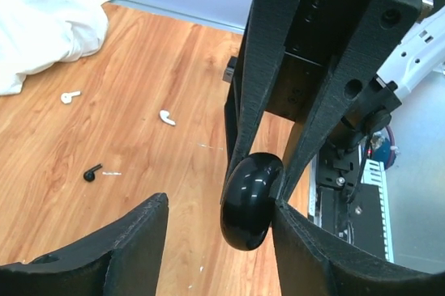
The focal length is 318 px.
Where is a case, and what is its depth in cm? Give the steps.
Pixel: (250, 200)
Edge pixels: (239, 249), (258, 153)
Size in pixels = sqrt((258 - 239)^2 + (249 - 153)^2) = 98 px
Actual size ≈ 4.6 cm
Distance from the camera = focal length * actual size / size in pixels = 318 * 4.6 / 98 = 14.9 cm
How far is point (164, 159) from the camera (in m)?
0.484
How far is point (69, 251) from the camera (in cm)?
7.9
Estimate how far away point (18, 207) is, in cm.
41.5
